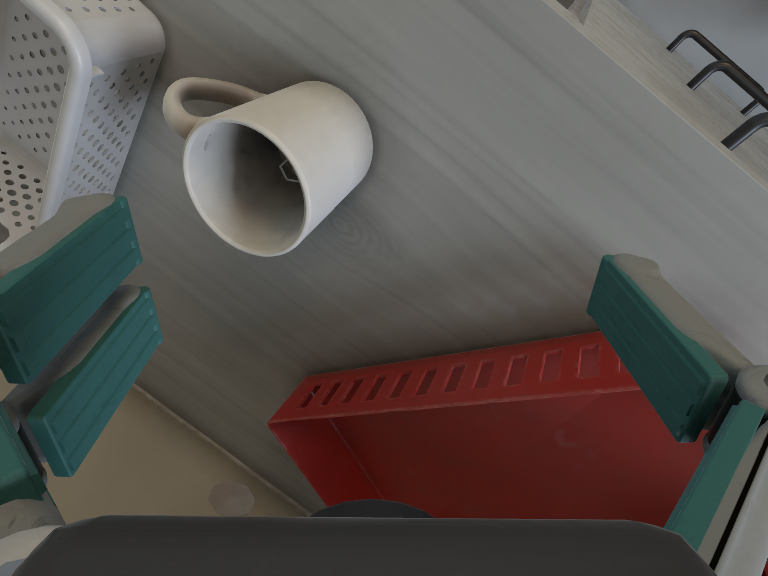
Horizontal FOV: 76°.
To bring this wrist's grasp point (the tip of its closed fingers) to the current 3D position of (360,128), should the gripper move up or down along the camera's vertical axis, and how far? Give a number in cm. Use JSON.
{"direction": "up", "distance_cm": 9.6}

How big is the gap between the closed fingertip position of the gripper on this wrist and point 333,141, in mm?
163

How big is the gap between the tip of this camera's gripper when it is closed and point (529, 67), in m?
0.197

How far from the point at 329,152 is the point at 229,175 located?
0.243 feet

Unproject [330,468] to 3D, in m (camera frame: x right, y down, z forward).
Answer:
(-0.053, 0.180, 0.487)

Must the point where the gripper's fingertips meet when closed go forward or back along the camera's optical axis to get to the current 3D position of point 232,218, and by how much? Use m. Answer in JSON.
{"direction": "forward", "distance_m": 0.163}

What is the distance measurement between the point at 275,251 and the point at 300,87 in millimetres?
102

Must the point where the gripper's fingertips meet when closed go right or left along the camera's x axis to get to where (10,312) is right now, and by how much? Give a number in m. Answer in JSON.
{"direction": "left", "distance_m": 0.060}

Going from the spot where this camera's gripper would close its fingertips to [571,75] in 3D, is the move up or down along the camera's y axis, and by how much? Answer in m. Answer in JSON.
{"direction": "up", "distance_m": 0.111}

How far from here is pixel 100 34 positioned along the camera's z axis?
0.923 feet

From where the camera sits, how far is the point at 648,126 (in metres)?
0.262

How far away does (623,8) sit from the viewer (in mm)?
726

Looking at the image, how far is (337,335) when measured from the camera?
1.431 ft

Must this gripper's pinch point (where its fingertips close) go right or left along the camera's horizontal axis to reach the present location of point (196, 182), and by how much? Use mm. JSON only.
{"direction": "left", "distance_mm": 104}

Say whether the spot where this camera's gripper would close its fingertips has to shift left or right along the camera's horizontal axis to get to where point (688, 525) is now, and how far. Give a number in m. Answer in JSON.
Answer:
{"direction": "right", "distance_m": 0.043}

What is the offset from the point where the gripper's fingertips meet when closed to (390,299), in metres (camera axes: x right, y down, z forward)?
(0.008, 0.012, 0.259)

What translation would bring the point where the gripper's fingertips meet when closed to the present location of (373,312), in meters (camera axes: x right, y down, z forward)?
(-0.006, 0.023, 0.273)

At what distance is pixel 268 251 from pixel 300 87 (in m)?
0.102

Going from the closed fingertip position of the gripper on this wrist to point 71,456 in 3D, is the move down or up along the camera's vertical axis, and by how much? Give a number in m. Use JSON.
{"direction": "down", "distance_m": 0.037}

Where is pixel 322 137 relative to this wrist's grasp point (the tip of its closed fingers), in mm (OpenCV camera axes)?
(-30, -79, 133)
